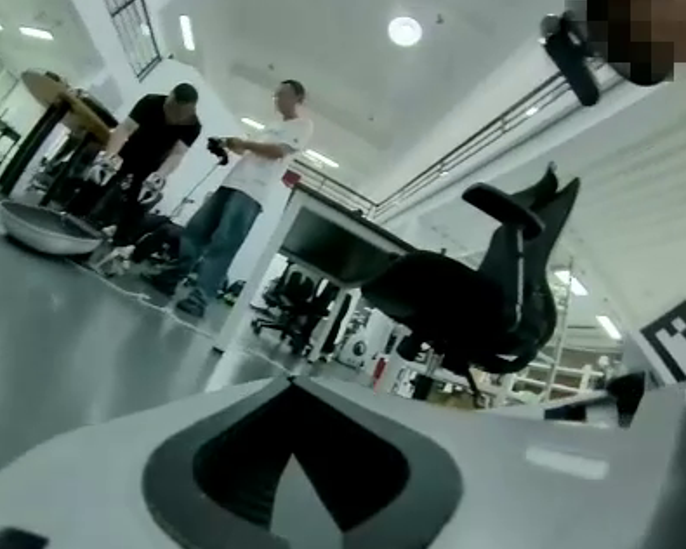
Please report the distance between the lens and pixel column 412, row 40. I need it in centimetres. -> 341.4 centimetres
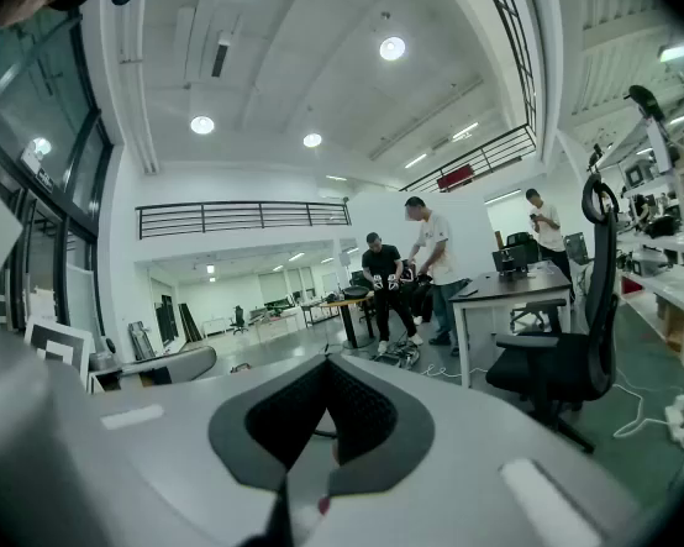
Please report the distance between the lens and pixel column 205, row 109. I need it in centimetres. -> 305.6 centimetres
